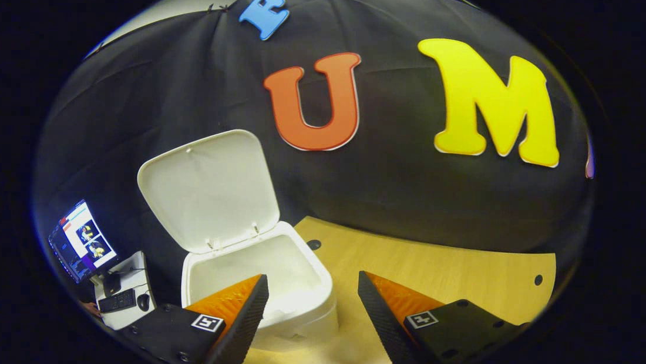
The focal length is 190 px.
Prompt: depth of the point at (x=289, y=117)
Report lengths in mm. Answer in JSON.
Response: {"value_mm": 520}

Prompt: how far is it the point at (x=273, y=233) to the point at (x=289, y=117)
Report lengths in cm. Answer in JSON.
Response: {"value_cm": 38.3}

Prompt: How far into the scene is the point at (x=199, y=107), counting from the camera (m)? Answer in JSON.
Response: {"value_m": 0.474}

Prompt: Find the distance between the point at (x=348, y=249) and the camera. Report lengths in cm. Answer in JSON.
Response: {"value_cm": 53.0}

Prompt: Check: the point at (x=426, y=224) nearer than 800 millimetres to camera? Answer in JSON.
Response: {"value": true}

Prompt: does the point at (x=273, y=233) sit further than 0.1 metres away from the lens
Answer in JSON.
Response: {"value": true}

